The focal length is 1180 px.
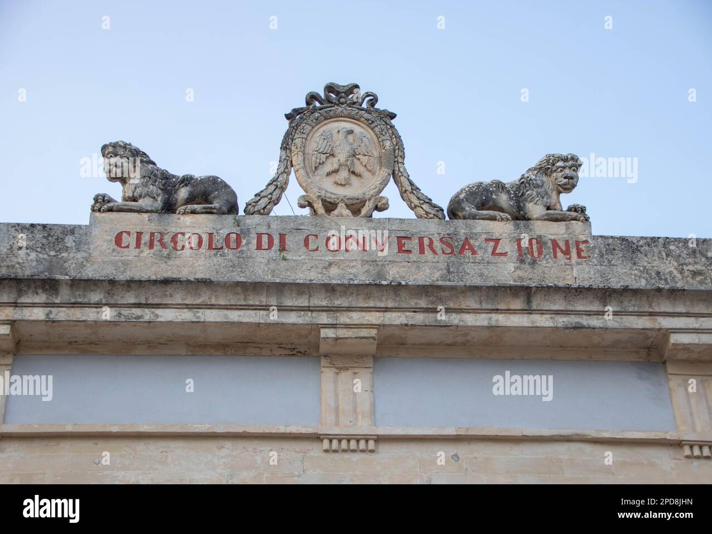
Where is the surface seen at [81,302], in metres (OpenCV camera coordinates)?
(-2.77, 0.36, 11.88)

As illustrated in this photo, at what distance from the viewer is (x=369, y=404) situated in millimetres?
11906

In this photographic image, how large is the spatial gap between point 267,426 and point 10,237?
3.51 metres

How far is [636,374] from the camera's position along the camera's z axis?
12511mm

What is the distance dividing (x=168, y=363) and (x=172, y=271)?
3.28 feet

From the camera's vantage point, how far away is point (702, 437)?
11.9 meters

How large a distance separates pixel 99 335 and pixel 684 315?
609 centimetres

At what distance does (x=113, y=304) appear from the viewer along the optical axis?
11.9 meters

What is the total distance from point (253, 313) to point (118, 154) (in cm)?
289

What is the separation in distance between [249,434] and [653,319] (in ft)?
14.3

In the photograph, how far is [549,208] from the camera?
1357 cm

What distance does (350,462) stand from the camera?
11.5m

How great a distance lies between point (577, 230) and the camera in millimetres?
13183

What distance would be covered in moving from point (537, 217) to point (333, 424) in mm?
3513

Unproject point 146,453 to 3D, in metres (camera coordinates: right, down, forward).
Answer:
(-2.04, 1.82, 11.50)

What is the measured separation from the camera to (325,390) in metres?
12.0

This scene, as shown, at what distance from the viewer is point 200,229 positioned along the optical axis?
1282cm

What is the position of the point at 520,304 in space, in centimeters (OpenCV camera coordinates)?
(170, 39, 1219)
